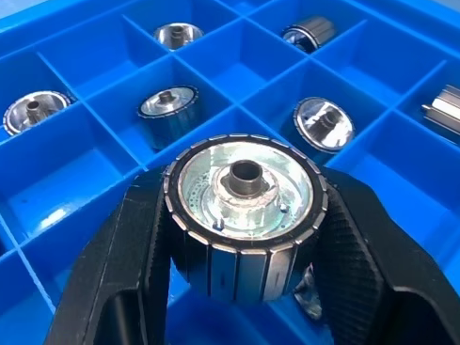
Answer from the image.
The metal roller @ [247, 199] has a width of 3.1 cm.
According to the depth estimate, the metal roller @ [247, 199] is 7.7 cm from the camera.
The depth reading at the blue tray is 18.0 cm.
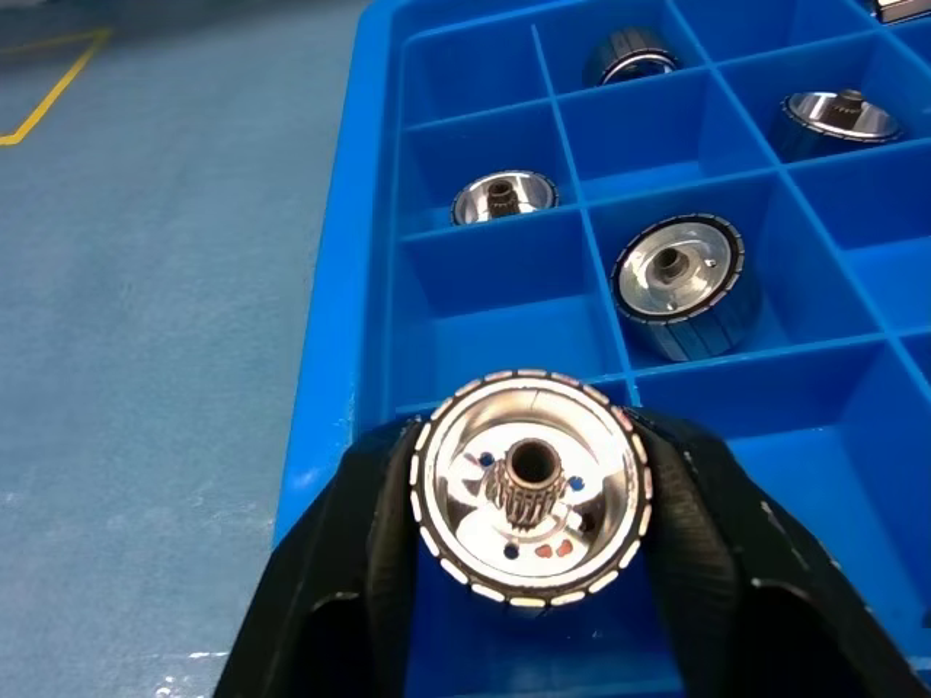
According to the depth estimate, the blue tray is 17.3 cm from the camera.
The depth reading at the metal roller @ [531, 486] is 8.7 cm.
